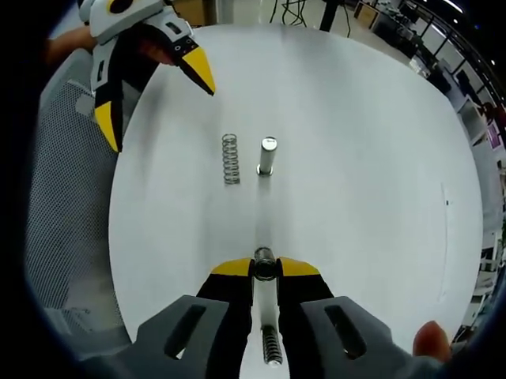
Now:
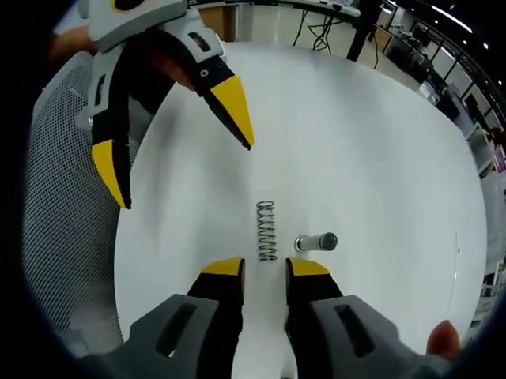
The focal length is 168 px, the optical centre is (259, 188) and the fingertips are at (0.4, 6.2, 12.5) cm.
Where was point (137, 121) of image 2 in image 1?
[128, 99]
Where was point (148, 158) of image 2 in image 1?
[138, 126]
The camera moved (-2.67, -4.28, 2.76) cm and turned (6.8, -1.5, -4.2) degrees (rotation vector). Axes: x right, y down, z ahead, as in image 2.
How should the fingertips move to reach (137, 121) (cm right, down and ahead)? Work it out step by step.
Match in image 1: (128, 99)
Lens distortion: too large to triangulate
Depth by eye ≈ 17.7 cm
Right of the camera ≈ -17.0 cm
Down from the camera ≈ -9.4 cm
Offset = (right, down, depth) - fingertips = (-17.0, -9.4, 17.7) - (0.4, 6.2, 12.5) = (-17.4, -15.6, 5.2) cm
Between the fingers? no
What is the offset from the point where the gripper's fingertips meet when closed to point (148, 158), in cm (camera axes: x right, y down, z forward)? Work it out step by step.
Match in image 1: (138, 126)
Lens distortion: too large to triangulate
Depth by eye ≈ 16.9 cm
Right of the camera ≈ -13.4 cm
Down from the camera ≈ -3.6 cm
Offset = (right, down, depth) - fingertips = (-13.4, -3.6, 16.9) - (0.4, 6.2, 12.5) = (-13.8, -9.8, 4.4) cm
Between the fingers? no
